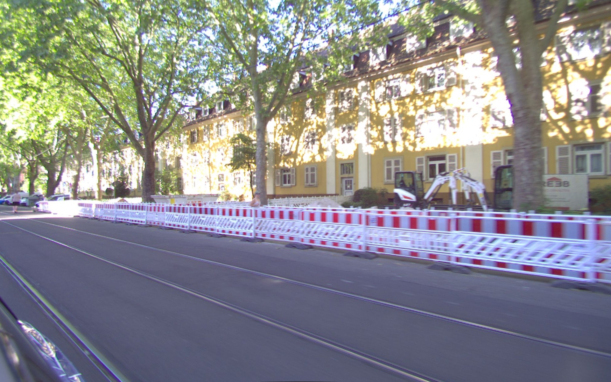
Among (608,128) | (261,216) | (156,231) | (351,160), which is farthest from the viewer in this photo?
(351,160)

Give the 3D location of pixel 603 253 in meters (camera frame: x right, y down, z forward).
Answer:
(4.74, 0.96, 4.97)

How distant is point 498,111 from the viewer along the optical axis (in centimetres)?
1853

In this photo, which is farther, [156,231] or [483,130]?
[483,130]

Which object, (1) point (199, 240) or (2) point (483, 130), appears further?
(2) point (483, 130)

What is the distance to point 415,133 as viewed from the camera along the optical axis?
21806mm

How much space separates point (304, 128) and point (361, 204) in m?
10.4

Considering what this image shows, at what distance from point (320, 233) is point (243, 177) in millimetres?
24713

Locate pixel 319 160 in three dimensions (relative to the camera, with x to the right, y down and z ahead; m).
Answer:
(1.63, -2.47, 27.34)

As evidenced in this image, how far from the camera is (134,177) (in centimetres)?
5457

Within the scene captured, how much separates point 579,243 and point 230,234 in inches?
368

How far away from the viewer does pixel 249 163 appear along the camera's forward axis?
2758 cm

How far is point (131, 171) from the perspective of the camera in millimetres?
55353

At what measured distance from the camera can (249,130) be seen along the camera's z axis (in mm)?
33532

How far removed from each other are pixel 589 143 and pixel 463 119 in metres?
6.17

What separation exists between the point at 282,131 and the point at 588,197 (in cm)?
2243

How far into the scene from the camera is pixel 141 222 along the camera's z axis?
16.0m

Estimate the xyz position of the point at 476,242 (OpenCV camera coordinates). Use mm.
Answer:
(4140, 1196, 7467)

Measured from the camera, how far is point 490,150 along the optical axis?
1880cm

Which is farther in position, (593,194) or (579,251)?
(593,194)

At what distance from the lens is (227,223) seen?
545 inches

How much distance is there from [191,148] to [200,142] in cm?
246

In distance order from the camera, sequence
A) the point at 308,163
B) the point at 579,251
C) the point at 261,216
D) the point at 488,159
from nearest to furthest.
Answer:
1. the point at 579,251
2. the point at 261,216
3. the point at 488,159
4. the point at 308,163
